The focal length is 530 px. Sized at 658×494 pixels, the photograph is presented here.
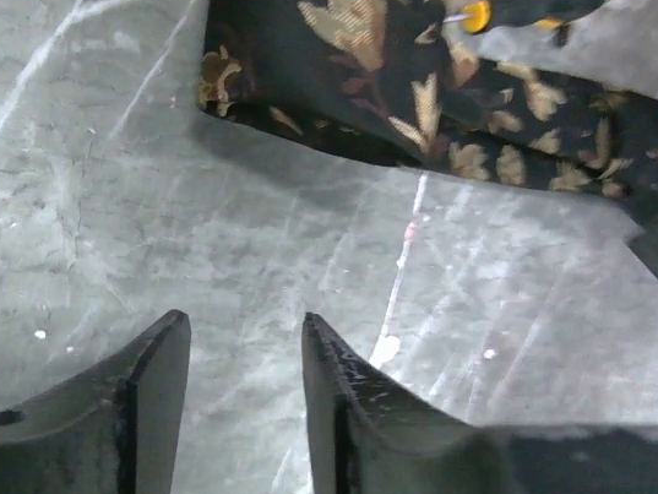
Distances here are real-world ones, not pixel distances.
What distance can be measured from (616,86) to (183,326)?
311 millimetres

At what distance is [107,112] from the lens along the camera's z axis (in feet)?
0.539

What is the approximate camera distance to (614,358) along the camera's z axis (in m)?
0.391

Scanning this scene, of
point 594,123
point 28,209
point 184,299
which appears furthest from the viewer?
point 594,123

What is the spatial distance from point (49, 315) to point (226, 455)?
0.094 metres

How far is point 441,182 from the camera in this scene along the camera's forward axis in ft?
0.854

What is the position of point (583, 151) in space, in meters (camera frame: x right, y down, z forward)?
(0.131, -0.049, 0.292)

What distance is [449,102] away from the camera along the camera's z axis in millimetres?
234

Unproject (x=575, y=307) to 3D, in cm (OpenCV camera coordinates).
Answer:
(15.2, 3.8, 34.9)

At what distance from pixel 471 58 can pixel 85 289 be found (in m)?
0.190

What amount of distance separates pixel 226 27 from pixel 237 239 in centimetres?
7.6

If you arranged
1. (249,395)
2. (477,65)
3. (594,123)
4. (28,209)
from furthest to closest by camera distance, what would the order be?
(594,123) → (477,65) → (249,395) → (28,209)

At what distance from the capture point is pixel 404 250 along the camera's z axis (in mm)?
253

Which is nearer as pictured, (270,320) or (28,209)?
(28,209)

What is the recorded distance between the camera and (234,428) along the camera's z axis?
21.2 centimetres

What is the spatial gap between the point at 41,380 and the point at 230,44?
124 millimetres

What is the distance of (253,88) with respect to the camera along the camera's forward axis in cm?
15.3

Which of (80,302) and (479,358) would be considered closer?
(80,302)

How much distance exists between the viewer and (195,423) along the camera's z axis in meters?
0.201

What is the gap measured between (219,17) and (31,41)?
0.057 m

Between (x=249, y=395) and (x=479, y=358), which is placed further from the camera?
(x=479, y=358)

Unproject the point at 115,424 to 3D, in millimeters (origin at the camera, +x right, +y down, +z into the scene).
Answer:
(-31, 26, 73)

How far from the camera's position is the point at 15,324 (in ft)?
0.513
